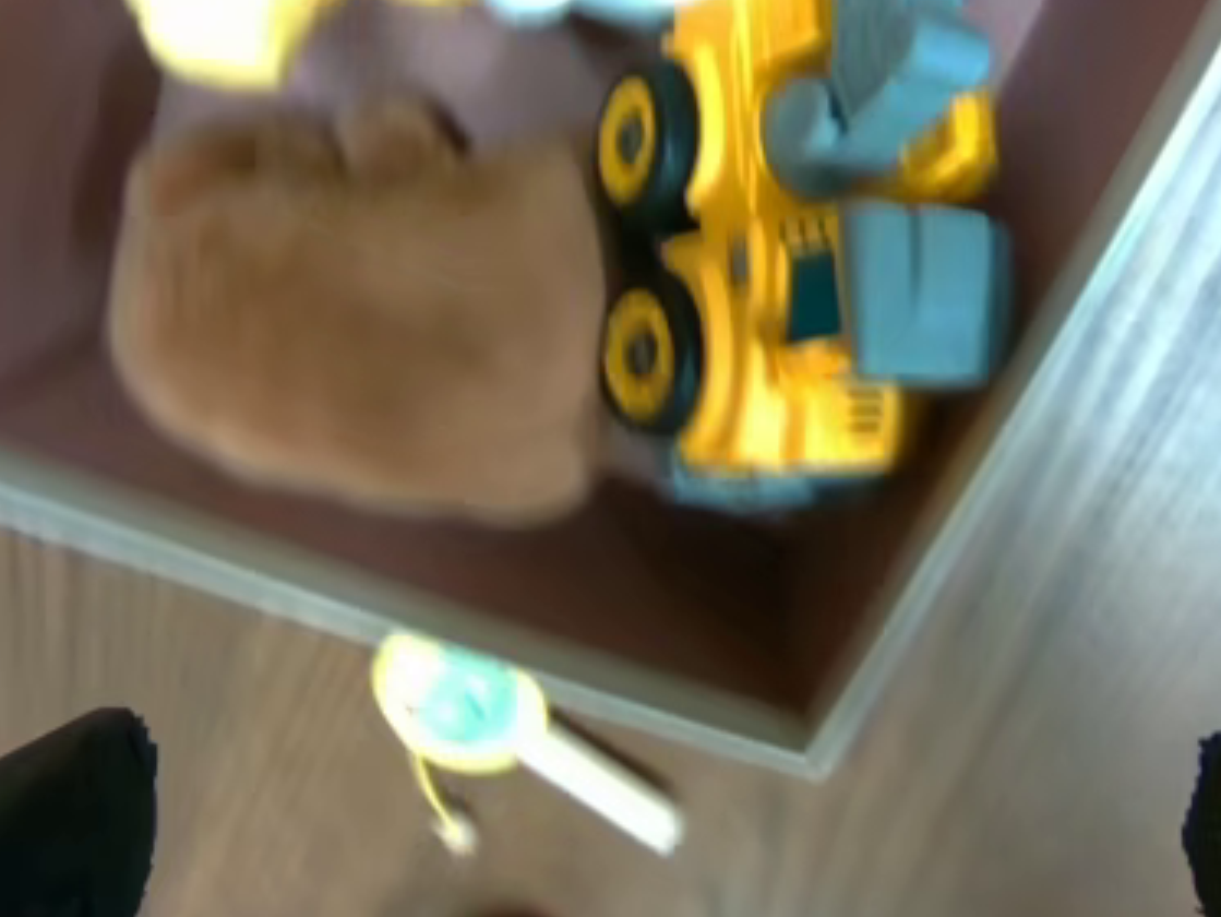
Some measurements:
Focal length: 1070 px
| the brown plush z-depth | 19.0 cm |
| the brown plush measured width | 9.6 cm |
